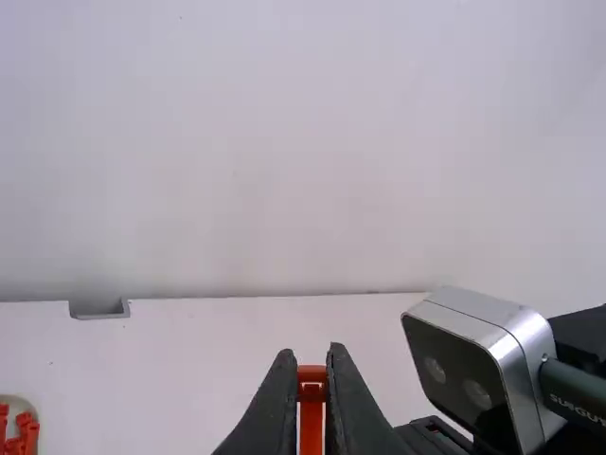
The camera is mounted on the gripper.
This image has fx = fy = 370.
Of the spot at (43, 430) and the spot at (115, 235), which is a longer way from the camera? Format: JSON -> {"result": "spot at (115, 235)"}
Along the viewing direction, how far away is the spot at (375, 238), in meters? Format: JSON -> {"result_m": 0.727}
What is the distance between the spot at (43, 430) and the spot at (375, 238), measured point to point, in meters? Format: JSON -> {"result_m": 0.566}
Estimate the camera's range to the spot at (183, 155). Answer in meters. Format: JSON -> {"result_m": 0.434}
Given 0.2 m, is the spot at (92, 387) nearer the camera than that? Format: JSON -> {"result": false}
